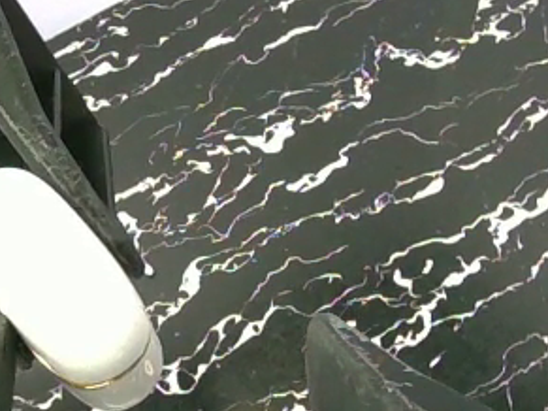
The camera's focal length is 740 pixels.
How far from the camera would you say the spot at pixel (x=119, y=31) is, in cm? The spot at pixel (x=119, y=31) sits about 70.6cm away.
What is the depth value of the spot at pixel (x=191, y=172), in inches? The camera is 23.9in from the spot at pixel (x=191, y=172).
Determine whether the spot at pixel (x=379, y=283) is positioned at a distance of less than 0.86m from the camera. Yes.
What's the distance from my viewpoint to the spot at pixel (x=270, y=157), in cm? 60.3cm from the camera.
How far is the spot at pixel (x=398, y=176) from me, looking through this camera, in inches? That's 22.7in.
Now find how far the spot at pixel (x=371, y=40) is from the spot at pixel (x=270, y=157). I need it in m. About 0.142m, straight-line.
